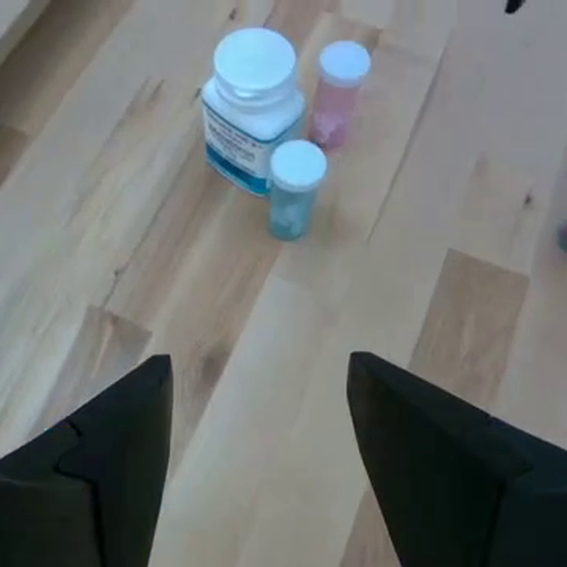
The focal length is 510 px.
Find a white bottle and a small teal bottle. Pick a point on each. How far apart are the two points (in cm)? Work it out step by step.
White bottle: at (251, 95), depth: about 23.5 cm
Small teal bottle: at (296, 158), depth: about 24.5 cm
Gap in the image plane: about 3.5 cm
Depth gap = 24.5 - 23.5 = 1.0 cm
Distance = sqrt(gap in the image plane^2 + depth gap^2) = sqrt(3.5^2 + 1.0^2) = 3.6 cm
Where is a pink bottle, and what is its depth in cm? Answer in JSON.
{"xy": [345, 60], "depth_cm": 26.6}
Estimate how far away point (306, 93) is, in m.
0.335
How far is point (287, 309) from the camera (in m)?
0.282
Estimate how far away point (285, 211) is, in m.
0.269
